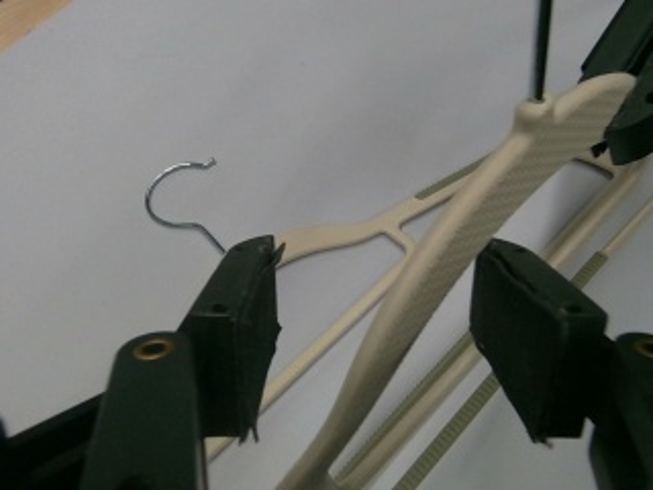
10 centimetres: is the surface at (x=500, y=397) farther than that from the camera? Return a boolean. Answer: True
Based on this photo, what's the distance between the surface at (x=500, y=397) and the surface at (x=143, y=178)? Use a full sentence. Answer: A string stretched from the surface at (x=500, y=397) to the surface at (x=143, y=178) would measure 23.5 centimetres.
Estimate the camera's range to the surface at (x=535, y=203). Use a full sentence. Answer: The z-distance from the camera to the surface at (x=535, y=203) is 25.6 centimetres.
